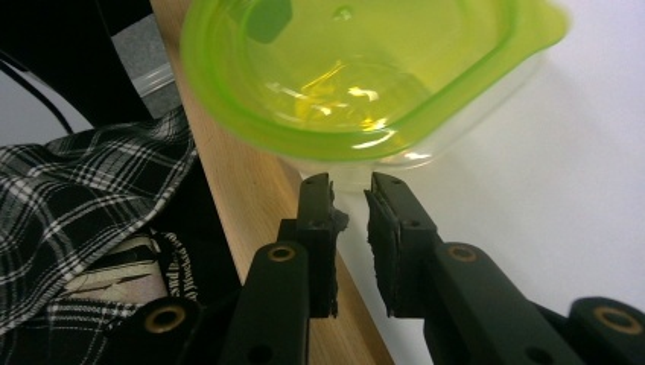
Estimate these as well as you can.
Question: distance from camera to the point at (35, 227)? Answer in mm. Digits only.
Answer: 199

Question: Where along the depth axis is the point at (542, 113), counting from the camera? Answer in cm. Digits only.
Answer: 14.2

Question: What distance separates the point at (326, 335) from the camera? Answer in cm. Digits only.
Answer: 12.4

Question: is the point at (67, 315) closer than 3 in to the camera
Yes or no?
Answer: no

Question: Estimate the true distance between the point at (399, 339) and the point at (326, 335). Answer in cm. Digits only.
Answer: 2.7

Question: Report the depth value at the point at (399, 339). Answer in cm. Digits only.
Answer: 11.8

